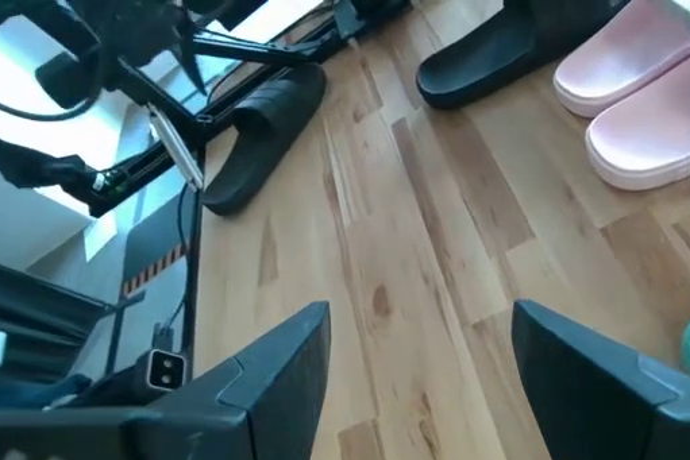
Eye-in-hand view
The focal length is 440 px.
Move the end effector until it points at the pink slide at (x=642, y=45) — how far in each direction, sideways and vertical? Answer in metres. Round it. Count right and down as positive.
=> [0.21, -0.09]
How deep is the pink slide at (x=642, y=45) relative to the fingertips, in the gripper's pointing direction? Answer in metres. Round it.
=> 0.32
